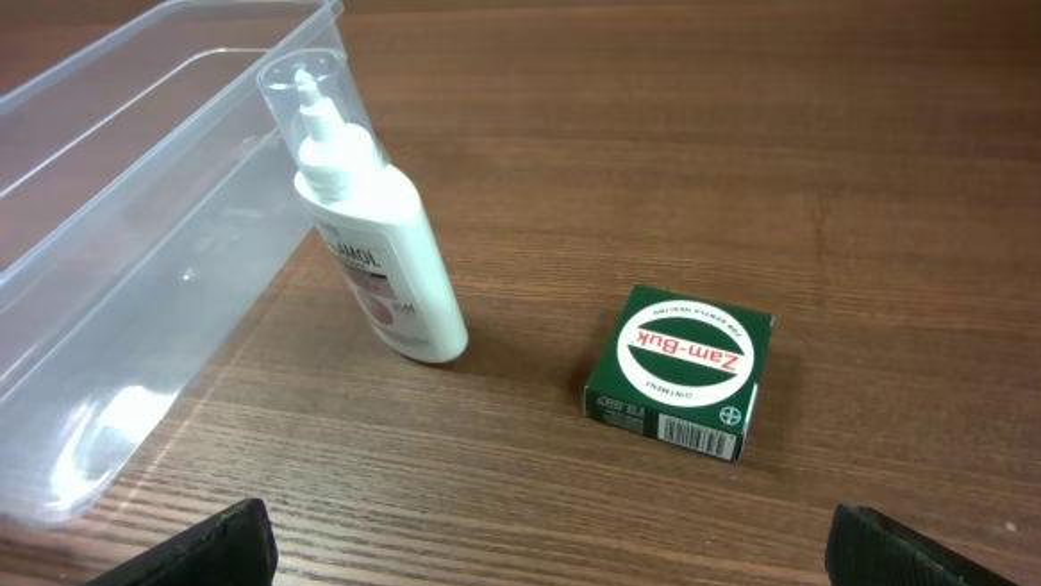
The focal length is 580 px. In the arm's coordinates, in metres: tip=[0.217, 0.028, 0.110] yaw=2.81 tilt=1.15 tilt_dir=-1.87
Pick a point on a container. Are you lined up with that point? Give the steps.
Container: pixel (156, 222)
Where the gripper would land if lowered straight down: below the image
Error right in the image ≈ -0.183 m
Error up in the image ≈ 0.160 m
Image right, in the arm's axes = (cos(yaw), sin(yaw)) = (cos(2.81), sin(2.81)) = (-0.946, 0.326)
Image up, in the arm's axes = (-sin(yaw), cos(yaw)) = (-0.326, -0.946)
Move = error right × image right + error up × image up = -0.183 × (-0.946, 0.326) + 0.160 × (-0.326, -0.946) = (0.121, -0.211) m
Goal = tip + move = (0.217, 0.028) + (0.121, -0.211) = (0.338, -0.183) m
Distance to move = √(0.121² + (-0.211)²) = 0.243 m
Lined up (within 0.02 m)? 0.243 ≥ 0.02, so no
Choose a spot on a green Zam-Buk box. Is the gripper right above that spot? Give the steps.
Green Zam-Buk box: pixel (672, 385)
Where the gripper would land if lowered straight down: below the image
Error right in the image ≈ 0.035 m
Error up in the image ≈ 0.099 m
Image right, in the arm's axes = (cos(yaw), sin(yaw)) = (cos(2.81), sin(2.81)) = (-0.946, 0.326)
Image up, in the arm's axes = (-sin(yaw), cos(yaw)) = (-0.326, -0.946)
Move = error right × image right + error up × image up = 0.035 × (-0.946, 0.326) + 0.099 × (-0.326, -0.946) = (-0.065, -0.082) m
Goal = tip + move = (0.217, 0.028) + (-0.065, -0.082) = (0.152, -0.054) m
Distance to move = √((-0.065)² + (-0.082)²) = 0.105 m
Lined up (within 0.02 m)? 0.105 ≥ 0.02, so no
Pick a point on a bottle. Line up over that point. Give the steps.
Bottle: pixel (359, 195)
Where the gripper would land if lowered straight down: below the image
Error right in the image ≈ -0.078 m
Error up in the image ≈ 0.136 m
Image right, in the arm's axes = (cos(yaw), sin(yaw)) = (cos(2.81), sin(2.81)) = (-0.946, 0.326)
Image up, in the arm's axes = (-sin(yaw), cos(yaw)) = (-0.326, -0.946)
Move = error right × image right + error up × image up = -0.078 × (-0.946, 0.326) + 0.136 × (-0.326, -0.946) = (0.029, -0.154) m
Goal = tip + move = (0.217, 0.028) + (0.029, -0.154) = (0.246, -0.126) m
Distance to move = √(0.029² + (-0.154)²) = 0.157 m
Lined up already (within 0.02 m)? 0.157 ≥ 0.02, so no
